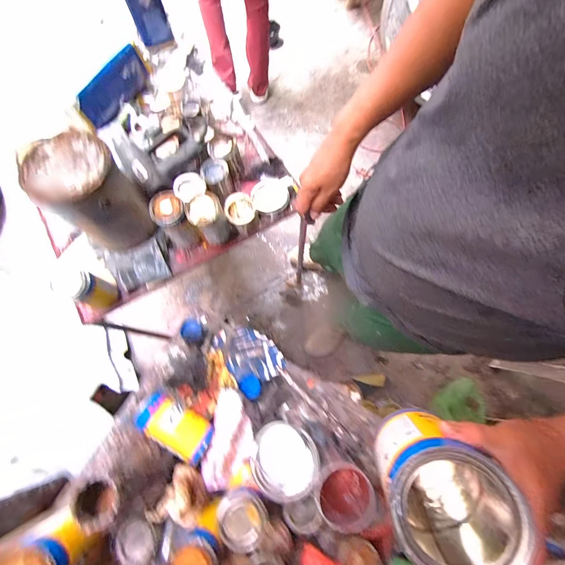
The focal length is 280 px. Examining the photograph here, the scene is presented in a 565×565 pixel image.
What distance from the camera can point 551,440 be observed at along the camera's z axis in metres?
0.265

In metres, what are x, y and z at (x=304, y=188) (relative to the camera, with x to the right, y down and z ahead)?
(0.035, -0.151, 0.456)

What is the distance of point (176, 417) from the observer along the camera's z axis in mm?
500

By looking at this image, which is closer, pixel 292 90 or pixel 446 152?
pixel 446 152

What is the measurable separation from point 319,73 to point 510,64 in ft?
6.494

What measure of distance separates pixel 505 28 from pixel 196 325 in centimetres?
59.6

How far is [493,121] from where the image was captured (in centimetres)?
20.2

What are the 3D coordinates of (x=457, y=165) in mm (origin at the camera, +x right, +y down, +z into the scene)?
(152, -102, 246)

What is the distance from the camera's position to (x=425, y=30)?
0.339 meters

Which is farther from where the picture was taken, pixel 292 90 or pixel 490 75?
pixel 292 90

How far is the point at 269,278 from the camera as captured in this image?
4.476 ft

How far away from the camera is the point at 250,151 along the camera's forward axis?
780 millimetres

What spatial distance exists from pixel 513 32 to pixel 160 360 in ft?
2.174

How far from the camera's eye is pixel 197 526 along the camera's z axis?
43.8 centimetres

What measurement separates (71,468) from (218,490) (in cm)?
59.3

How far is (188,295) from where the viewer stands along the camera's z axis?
1.403m

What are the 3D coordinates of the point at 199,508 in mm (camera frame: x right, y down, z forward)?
(-133, 362, 453)

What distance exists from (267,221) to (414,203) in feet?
1.504

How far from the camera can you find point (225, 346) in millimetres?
598

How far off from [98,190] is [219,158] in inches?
10.96

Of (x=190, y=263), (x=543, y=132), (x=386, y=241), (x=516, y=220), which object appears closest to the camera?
(x=543, y=132)

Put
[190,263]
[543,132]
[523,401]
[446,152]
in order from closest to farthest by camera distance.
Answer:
[543,132]
[446,152]
[190,263]
[523,401]
